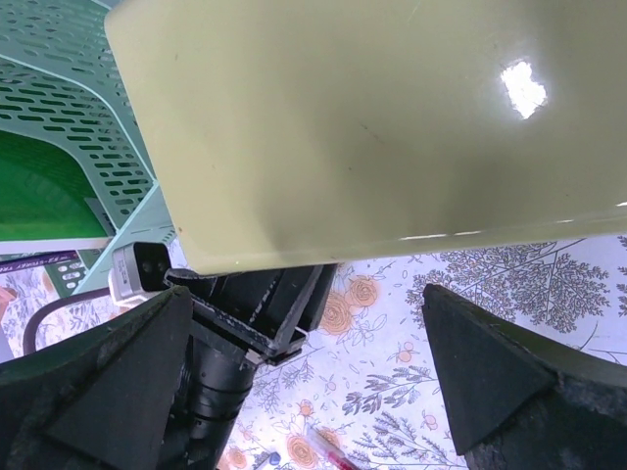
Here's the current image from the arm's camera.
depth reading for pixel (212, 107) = 19.0 cm.
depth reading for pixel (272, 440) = 47.8 cm.
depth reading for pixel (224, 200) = 20.7 cm.
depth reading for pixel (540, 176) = 14.1 cm.
